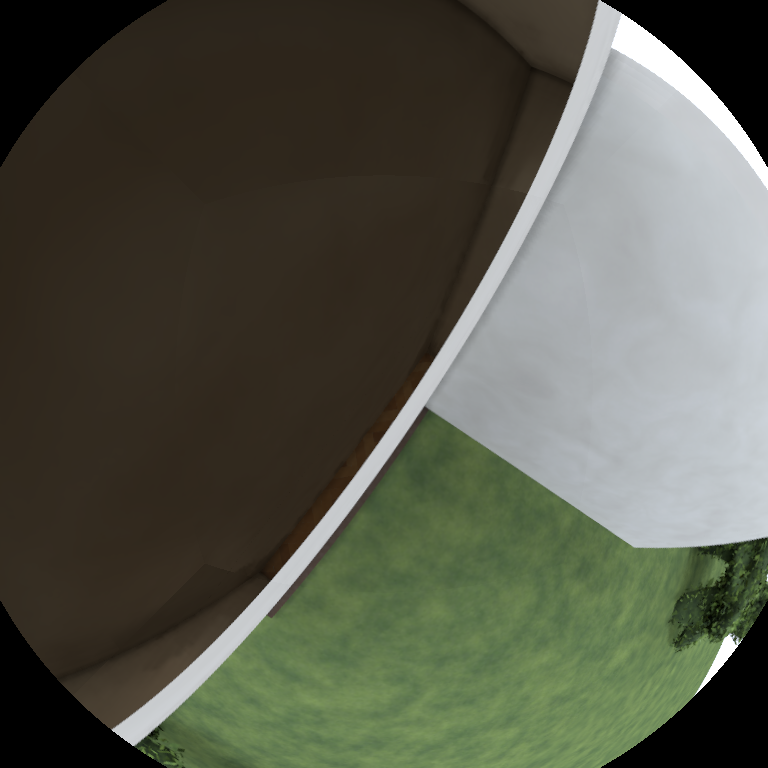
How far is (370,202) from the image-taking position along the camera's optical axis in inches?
14.83

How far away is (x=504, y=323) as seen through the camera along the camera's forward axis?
1.02m

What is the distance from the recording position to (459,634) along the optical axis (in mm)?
1441

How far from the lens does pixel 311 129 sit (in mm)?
189

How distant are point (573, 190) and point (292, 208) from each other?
724 mm

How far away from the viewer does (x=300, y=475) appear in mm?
1021

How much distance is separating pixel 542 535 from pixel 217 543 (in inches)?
96.15

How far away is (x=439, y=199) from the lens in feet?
1.93

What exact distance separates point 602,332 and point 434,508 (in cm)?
170.2

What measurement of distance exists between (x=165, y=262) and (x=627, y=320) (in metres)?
1.11

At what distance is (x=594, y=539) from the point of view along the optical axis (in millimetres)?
1772

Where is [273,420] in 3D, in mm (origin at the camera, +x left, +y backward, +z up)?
(245, -552, -81)

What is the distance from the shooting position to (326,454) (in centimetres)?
122.7

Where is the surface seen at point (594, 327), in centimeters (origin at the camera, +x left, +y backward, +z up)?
(-75.5, -72.8, 20.3)

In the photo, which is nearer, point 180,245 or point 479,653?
point 180,245

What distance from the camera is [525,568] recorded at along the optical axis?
169.1 centimetres

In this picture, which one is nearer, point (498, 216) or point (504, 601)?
point (498, 216)

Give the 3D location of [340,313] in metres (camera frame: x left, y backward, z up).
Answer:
(0.092, -0.546, 0.150)

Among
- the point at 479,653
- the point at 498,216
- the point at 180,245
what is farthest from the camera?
the point at 479,653

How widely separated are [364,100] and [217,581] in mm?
1499

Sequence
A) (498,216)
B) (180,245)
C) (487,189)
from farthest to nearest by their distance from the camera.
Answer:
(498,216)
(487,189)
(180,245)

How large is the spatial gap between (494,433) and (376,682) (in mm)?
2391

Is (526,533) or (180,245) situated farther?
(526,533)
